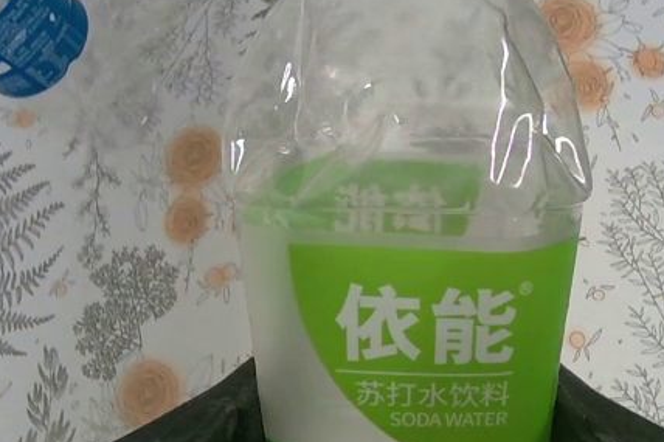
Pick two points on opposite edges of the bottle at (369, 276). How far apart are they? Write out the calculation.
True size ≈ 5.1 cm
Edges: (244, 276), (571, 276)
Size in pixels = 571 − 244 = 327 px
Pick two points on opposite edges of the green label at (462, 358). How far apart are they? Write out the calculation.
True size ≈ 3.7 cm
Edges: (321, 361), (557, 357)
Size in pixels = √((557 − 321)² + (361 − 357)²) = 236 px
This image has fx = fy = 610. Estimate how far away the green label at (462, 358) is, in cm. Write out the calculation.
Distance from the camera = focal length × true size / size in pixels = 610 × 3.7 / 236 = 9.6 cm
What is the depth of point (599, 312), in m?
0.321
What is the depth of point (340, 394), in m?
0.092
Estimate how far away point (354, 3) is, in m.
0.092
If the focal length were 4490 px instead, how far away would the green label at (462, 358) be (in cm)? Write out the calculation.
Distance from the camera = focal length × true size / size in pixels = 4490 × 3.7 / 236 = 70.4 cm
